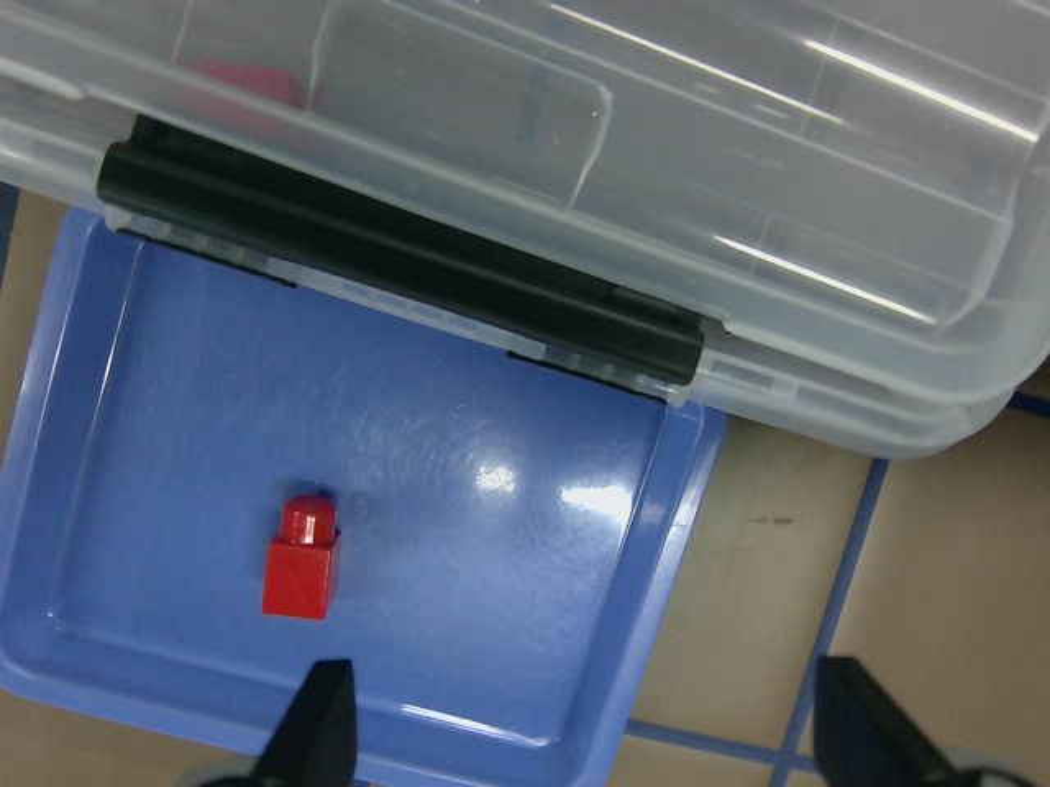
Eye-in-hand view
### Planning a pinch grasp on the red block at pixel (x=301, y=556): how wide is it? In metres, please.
0.034 metres

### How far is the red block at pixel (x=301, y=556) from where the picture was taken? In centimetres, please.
37.8 centimetres

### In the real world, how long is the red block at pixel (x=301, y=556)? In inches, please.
2.4 inches

